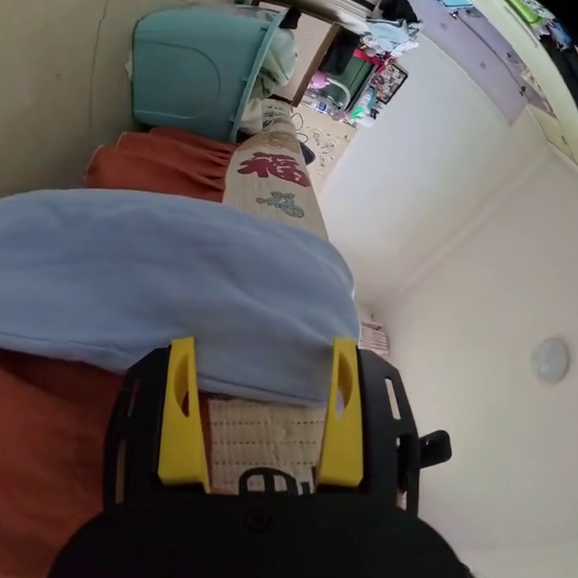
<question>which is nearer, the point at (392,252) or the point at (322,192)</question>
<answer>the point at (322,192)</answer>
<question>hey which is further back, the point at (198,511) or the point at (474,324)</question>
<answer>the point at (474,324)</answer>
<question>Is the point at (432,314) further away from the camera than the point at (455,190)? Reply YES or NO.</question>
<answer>YES</answer>
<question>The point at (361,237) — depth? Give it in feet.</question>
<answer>9.1 feet</answer>
